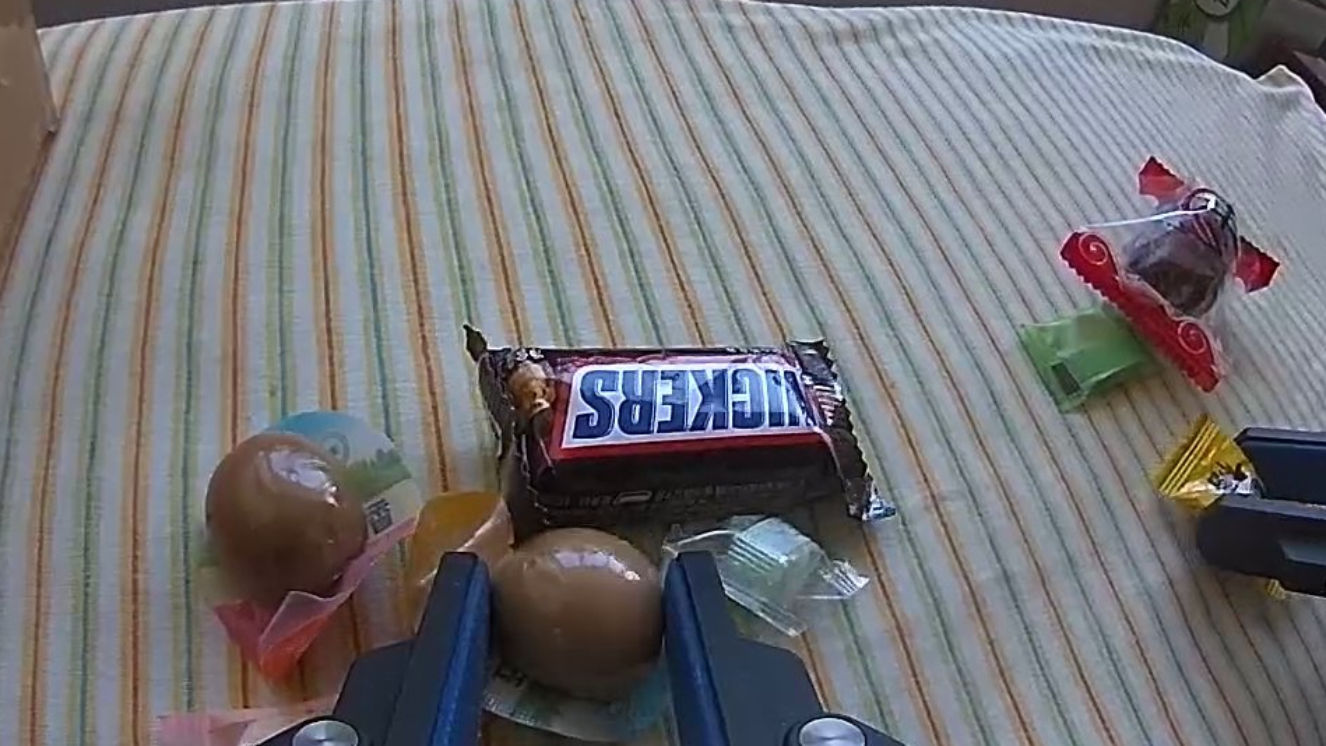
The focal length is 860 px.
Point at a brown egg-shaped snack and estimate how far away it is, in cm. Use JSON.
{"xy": [574, 598], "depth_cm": 11.7}
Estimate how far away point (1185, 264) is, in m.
0.181
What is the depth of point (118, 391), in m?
0.147
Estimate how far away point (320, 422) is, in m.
0.140
